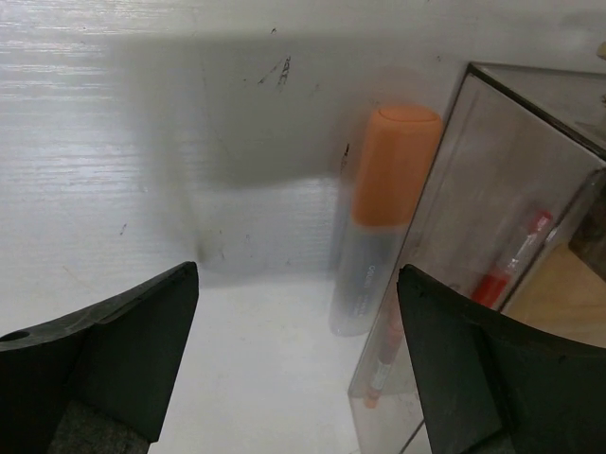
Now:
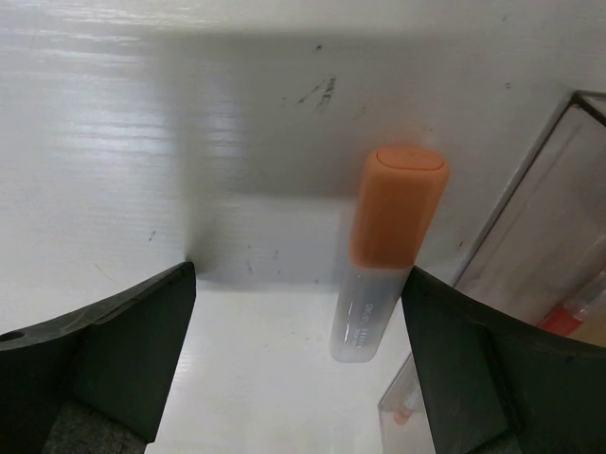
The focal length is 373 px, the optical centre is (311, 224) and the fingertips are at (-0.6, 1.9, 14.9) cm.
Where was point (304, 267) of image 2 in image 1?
[275, 248]
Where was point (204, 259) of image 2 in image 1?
[176, 250]
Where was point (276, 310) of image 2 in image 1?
[251, 298]
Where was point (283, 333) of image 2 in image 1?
[259, 322]
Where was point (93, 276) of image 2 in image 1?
[61, 279]
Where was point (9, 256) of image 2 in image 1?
out of view
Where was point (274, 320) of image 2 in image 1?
[249, 309]
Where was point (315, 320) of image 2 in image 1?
[290, 304]
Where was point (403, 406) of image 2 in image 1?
[371, 387]
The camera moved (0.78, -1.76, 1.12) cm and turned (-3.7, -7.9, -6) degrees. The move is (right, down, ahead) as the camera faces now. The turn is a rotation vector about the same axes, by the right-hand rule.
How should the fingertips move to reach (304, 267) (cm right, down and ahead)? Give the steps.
Same point in image 1: (275, 248)
Lens distortion: small
Corrected for the turn = (275, 248) rotated by (3.7, 7.9, 6) degrees = (325, 223)
Disparity in y = 223 - 267 = -44 px
Pixels from centre = 223 - 224 = -1 px
Depth = (focal length · move down - pixels from centre · move ahead) / disparity = (373 · (-1.76) - (-1) · 1.12) / (-44) = (-656.48 - (-1.12)) / (-44) = -655.36 / (-44) = 14.9 cm
Right of the camera = (x - centre x) · depth / focal length = (304 - 311) · 14.9 / 373 = -0.3 cm
Down from the camera = (y - centre y) · depth / focal length = (267 - 224) · 14.9 / 373 = 1.7 cm
Offset = (right, down, depth) - fingertips = (-0.3, 1.7, 14.9) - (-0.6, 1.9, 14.9) = (0.3, -0.2, 0.0) cm
Would closing now pinch that exact spot? yes
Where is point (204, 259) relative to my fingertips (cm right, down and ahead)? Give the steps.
Same point in image 1: (176, 250)
Lens distortion: small
Corrected for the turn = (176, 250) rotated by (3.7, 7.9, 6) degrees = (231, 214)
Disparity in y = 214 - 259 = -45 px
Pixels from centre = 214 - 224 = -10 px
Depth = (focal length · move down - pixels from centre · move ahead) / disparity = (373 · (-1.76) - (-10) · 1.12) / (-45) = (-656.48 - (-11.2)) / (-45) = -645.28 / (-45) = 14.3 cm
Right of the camera = (x - centre x) · depth / focal length = (204 - 311) · 14.3 / 373 = -4.1 cm
Down from the camera = (y - centre y) · depth / focal length = (259 - 224) · 14.3 / 373 = 1.3 cm
Offset = (right, down, depth) - fingertips = (-4.1, 1.3, 14.3) - (-0.6, 1.9, 14.9) = (-3.5, -0.6, -0.6) cm
Would closing now pinch that exact spot? maybe
